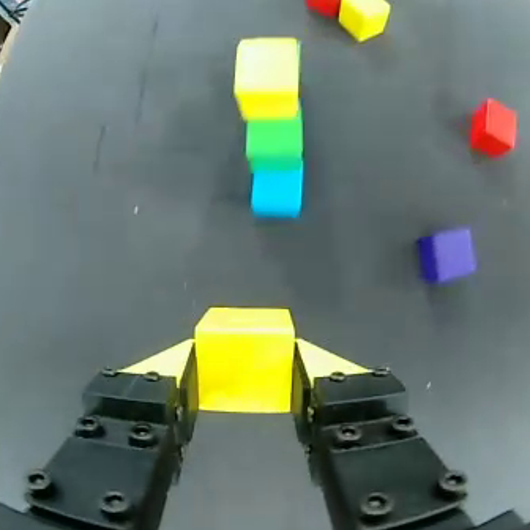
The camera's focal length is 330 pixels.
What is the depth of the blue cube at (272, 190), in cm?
20.2
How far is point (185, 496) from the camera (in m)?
0.202
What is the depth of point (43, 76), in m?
0.284
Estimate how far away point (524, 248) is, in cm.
19.9
